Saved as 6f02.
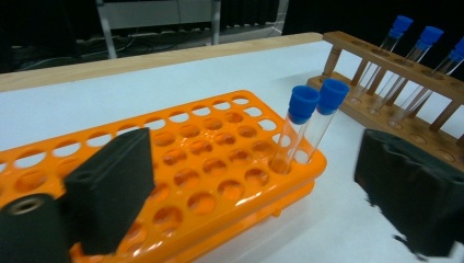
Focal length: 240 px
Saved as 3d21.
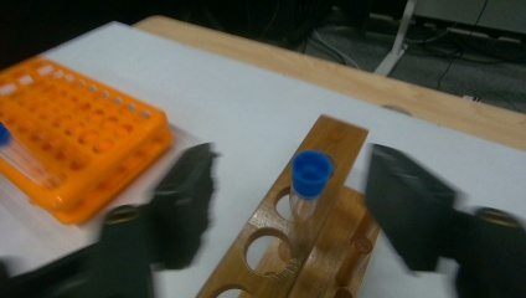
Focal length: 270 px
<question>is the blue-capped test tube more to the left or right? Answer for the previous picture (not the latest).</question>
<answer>Right</answer>
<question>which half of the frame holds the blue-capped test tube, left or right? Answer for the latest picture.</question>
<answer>Left</answer>
